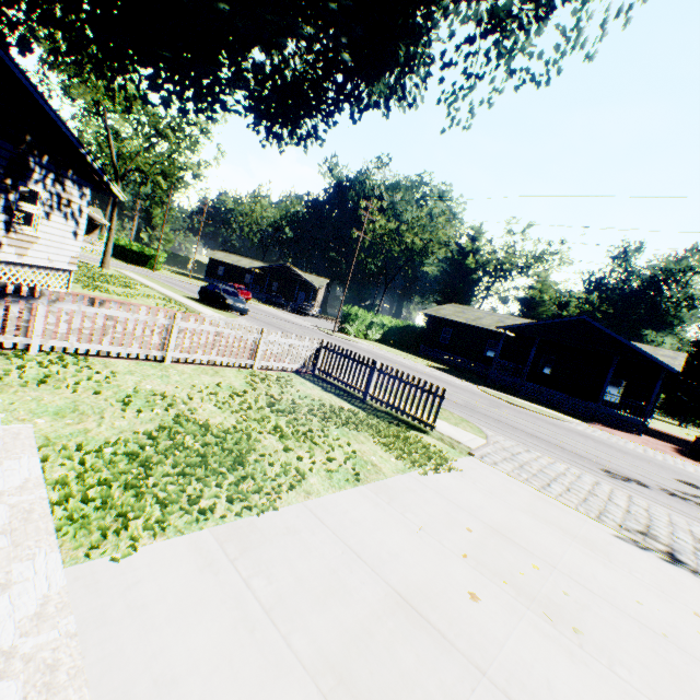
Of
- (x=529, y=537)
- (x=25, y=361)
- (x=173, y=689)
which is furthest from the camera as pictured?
(x=25, y=361)

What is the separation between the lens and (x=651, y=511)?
806 centimetres

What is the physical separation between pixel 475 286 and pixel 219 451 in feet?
183

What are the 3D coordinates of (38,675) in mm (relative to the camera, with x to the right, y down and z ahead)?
(-1705, 1783, 1918)

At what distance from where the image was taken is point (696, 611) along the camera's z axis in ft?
15.3

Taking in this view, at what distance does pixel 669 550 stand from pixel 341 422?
6.48 meters

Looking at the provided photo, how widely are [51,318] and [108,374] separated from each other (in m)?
1.60

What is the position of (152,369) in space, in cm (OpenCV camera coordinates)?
(-453, 44, 802)

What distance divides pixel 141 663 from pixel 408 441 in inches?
253

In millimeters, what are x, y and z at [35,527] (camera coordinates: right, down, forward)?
(-2539, 1435, 2826)

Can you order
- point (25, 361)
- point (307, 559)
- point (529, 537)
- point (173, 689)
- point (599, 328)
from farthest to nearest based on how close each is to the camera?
point (599, 328), point (25, 361), point (529, 537), point (307, 559), point (173, 689)

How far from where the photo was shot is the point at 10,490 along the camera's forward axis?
313cm

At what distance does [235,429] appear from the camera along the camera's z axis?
237 inches

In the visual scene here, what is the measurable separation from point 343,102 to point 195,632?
11279 mm

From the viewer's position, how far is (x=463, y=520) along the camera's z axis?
5.30 meters

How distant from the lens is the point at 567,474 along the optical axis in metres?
9.11

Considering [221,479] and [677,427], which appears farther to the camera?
[677,427]

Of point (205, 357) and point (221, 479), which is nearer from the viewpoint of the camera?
point (221, 479)

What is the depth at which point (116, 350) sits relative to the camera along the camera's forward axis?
7.89 m

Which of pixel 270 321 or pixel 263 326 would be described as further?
pixel 270 321

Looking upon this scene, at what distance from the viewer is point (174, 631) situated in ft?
8.26

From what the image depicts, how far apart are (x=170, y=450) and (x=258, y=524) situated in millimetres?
1793

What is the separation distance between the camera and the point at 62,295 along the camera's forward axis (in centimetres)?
1341
